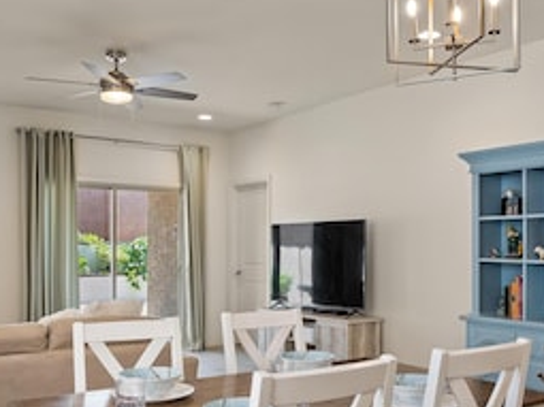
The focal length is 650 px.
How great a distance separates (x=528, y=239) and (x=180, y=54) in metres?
2.94

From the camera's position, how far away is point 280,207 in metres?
7.36

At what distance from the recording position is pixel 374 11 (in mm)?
4296

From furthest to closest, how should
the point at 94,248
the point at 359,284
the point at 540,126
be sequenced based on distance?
1. the point at 94,248
2. the point at 359,284
3. the point at 540,126

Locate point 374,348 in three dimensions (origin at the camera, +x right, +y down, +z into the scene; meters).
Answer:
(0.93, 1.32, 5.80)

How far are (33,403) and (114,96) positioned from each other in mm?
2955

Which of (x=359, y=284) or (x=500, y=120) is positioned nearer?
(x=500, y=120)

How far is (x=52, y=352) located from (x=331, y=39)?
2920mm

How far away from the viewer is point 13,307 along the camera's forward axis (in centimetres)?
676

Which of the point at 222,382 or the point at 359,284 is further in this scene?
the point at 359,284

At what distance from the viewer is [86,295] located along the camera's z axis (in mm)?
7337

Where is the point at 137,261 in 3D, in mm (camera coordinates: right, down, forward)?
(-1592, 699, 7703)

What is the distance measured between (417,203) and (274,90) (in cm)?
176

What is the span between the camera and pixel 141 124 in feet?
25.3

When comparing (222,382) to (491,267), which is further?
(491,267)

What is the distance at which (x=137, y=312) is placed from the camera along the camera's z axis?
3787mm

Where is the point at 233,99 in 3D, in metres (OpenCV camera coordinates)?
(-0.38, -1.03, 6.63)

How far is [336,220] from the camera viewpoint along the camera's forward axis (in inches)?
254

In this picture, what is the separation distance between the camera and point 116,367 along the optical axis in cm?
239

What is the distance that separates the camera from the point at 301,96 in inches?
258

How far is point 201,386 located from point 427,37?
1.46 meters

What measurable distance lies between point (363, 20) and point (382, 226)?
2.14 metres

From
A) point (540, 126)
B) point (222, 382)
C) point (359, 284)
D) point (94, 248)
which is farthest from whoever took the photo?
point (94, 248)
